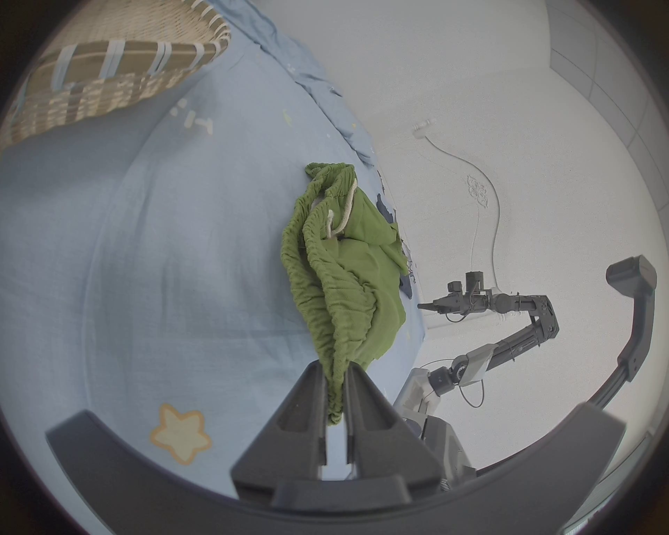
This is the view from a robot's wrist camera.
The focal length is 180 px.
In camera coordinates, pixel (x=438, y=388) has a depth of 17.5 in.
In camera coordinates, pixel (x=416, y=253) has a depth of 39.2 in.
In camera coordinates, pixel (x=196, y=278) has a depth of 4.1 in.
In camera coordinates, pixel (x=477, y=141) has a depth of 33.2 in.
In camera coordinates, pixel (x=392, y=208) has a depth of 40.9 in.
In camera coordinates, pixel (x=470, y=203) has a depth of 33.6 in.
